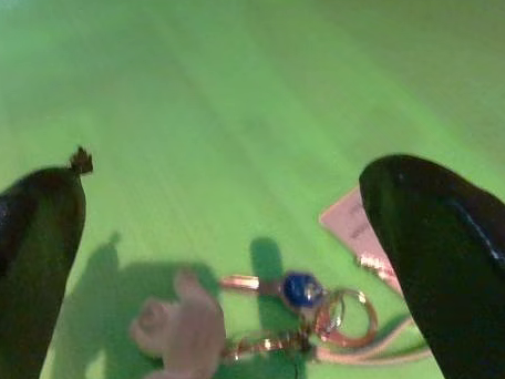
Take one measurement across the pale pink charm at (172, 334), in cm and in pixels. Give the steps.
Physical span: about 3.7 cm
Endpoints: (134, 340), (224, 328)
Span in the image = sqrt((224 - 134)^2 + (340 - 328)^2) = 91 px
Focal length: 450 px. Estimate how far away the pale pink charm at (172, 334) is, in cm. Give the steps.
Depth = focal length * physical span / span in the image = 450 * 3.7 / 91 = 18.3 cm
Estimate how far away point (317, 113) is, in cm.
26.6
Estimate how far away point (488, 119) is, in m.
0.27
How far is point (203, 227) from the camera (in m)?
0.22
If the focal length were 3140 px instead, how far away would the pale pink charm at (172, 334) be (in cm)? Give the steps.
Depth = focal length * physical span / span in the image = 3140 * 3.7 / 91 = 127.7 cm
